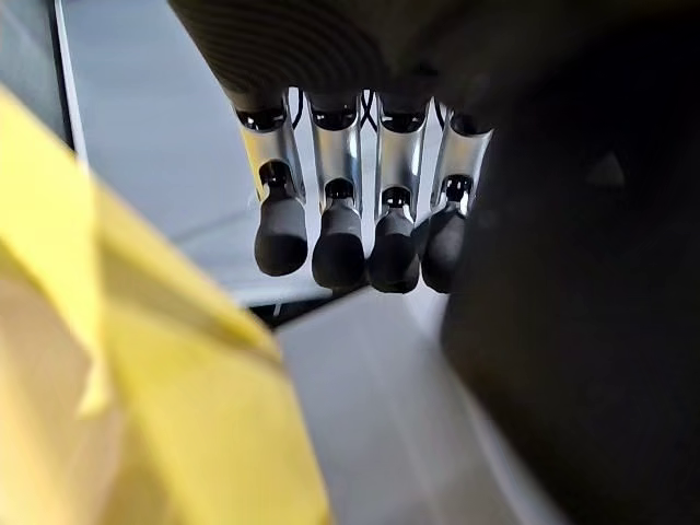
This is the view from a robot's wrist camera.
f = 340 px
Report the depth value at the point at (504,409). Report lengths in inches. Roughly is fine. It's roughly 5in from the lens.
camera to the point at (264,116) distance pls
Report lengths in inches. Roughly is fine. Roughly 4in.
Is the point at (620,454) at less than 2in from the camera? No.
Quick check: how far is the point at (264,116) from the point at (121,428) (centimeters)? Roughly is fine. Roughly 14cm in a straight line.
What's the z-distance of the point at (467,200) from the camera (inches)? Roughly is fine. I'd estimate 5in.
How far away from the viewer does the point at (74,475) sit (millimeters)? 122mm or so.
